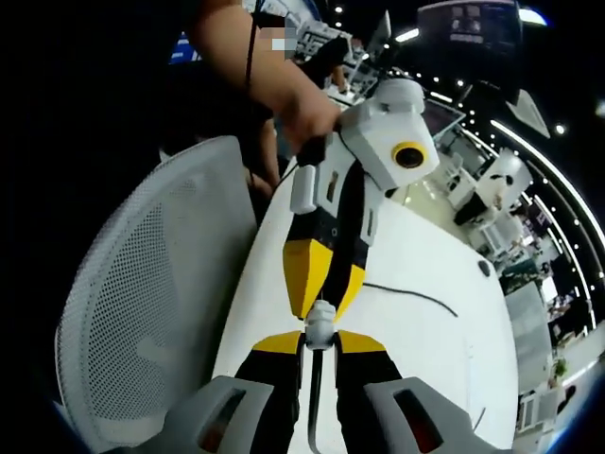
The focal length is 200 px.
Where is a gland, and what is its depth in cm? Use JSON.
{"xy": [320, 326], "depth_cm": 11.2}
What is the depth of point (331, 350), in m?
0.266
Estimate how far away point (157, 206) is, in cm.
17.0
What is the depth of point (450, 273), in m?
0.523
